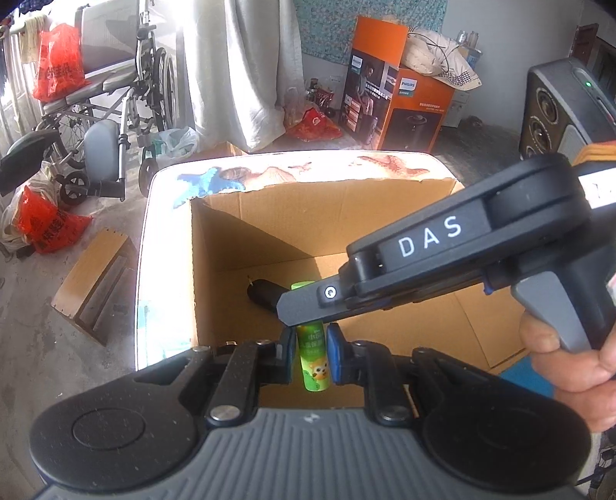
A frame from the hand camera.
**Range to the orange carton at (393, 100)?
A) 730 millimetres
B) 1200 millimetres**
B

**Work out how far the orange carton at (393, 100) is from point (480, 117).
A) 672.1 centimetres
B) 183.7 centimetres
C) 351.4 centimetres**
B

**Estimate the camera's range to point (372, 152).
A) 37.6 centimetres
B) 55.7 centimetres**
B

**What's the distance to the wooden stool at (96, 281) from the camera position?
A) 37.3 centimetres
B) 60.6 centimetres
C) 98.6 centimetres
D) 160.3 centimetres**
B

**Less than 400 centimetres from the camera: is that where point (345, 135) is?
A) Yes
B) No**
A

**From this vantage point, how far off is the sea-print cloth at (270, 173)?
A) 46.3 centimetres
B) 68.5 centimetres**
A

